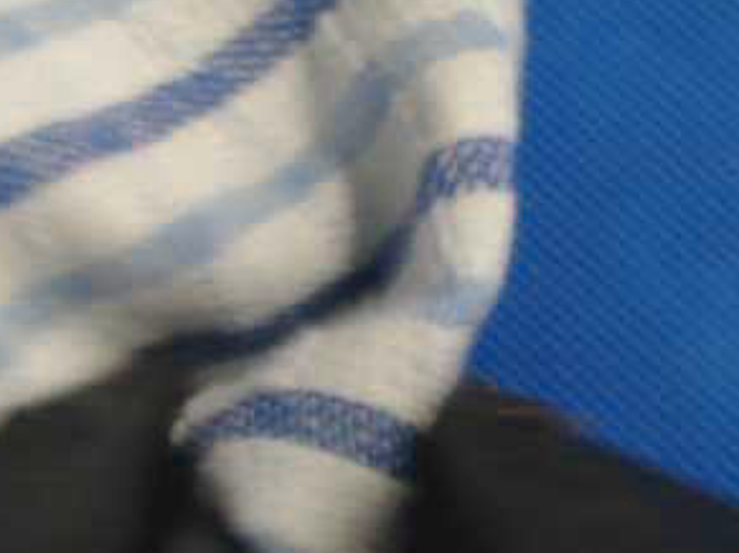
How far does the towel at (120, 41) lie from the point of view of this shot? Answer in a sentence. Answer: The range from the camera to the towel at (120, 41) is 14.0 centimetres.
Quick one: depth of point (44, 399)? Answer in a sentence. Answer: Looking through the camera, point (44, 399) is about 13.4 centimetres away.
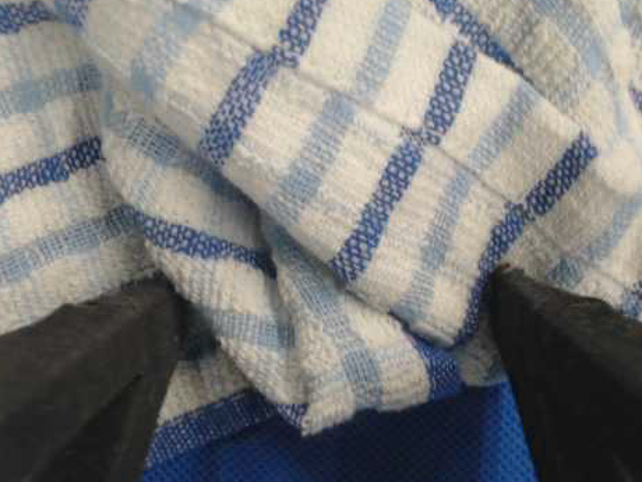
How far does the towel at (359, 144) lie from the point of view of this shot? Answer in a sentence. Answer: The range from the camera to the towel at (359, 144) is 14.6 centimetres.
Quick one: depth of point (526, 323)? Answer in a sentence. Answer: Looking through the camera, point (526, 323) is about 14.1 centimetres away.
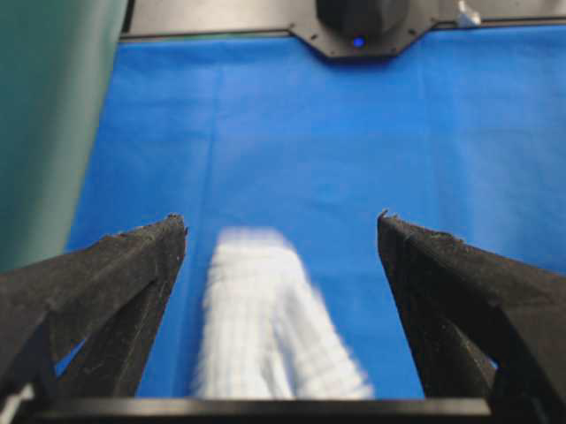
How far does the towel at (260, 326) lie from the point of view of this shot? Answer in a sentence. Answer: The range from the camera to the towel at (260, 326) is 56.4 centimetres.
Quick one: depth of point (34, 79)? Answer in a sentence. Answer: Looking through the camera, point (34, 79) is about 59.7 centimetres away.
